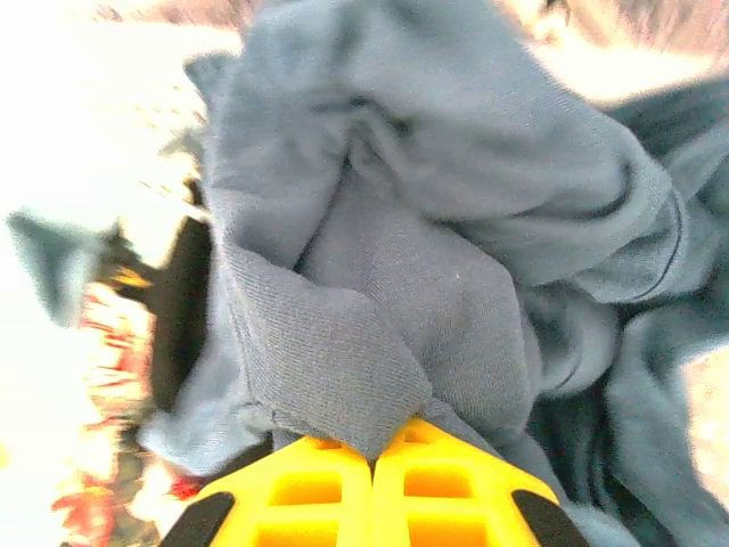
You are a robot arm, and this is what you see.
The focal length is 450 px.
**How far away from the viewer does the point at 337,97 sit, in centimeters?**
Estimated at 9.4 cm.

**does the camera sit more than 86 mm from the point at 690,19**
yes

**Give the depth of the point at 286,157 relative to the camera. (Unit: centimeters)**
Looks like 9.4 cm.

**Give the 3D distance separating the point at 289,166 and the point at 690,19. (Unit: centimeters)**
Best guess: 17.0 cm.

